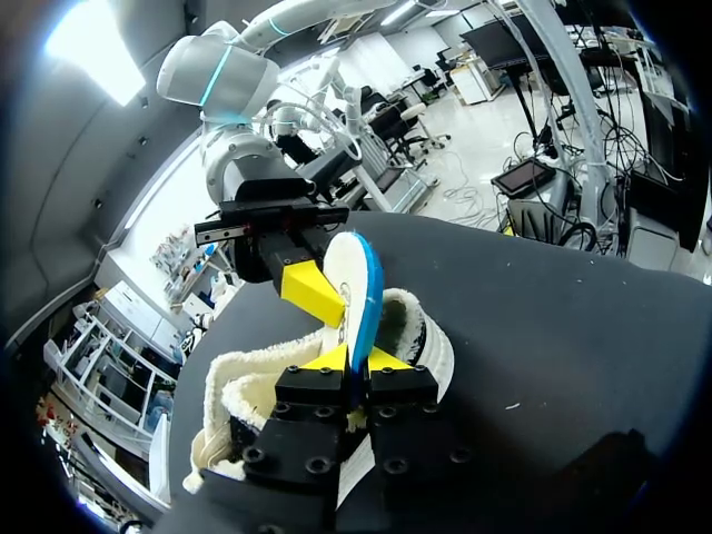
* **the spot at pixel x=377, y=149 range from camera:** 178.2 cm
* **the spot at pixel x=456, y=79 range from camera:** 257.7 cm
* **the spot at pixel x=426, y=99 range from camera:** 438.2 cm
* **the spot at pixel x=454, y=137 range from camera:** 234.7 cm
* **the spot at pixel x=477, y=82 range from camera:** 241.3 cm
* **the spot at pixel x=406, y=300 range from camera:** 13.8 cm
